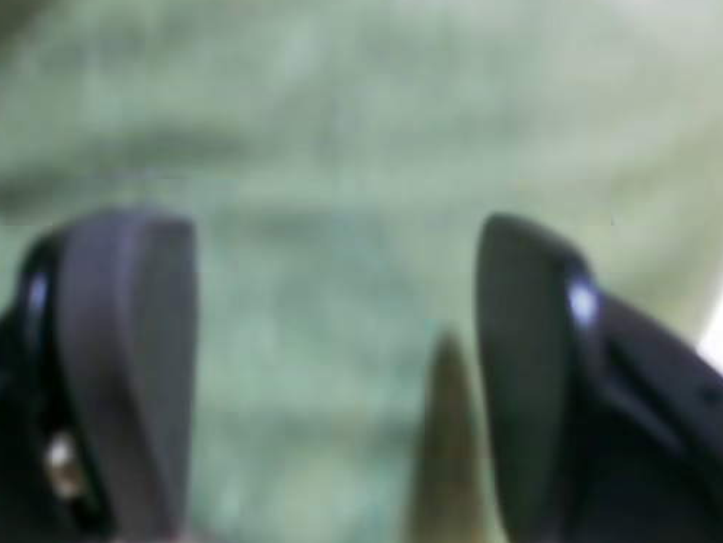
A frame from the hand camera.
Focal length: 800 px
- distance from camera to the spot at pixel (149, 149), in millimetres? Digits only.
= 182
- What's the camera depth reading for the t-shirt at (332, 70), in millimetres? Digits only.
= 183
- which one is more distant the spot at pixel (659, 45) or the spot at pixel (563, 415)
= spot at pixel (659, 45)
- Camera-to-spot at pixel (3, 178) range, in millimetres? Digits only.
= 181
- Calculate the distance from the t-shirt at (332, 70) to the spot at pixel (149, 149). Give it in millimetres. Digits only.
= 45
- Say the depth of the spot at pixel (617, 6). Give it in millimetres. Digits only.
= 179
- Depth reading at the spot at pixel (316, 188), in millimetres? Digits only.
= 177
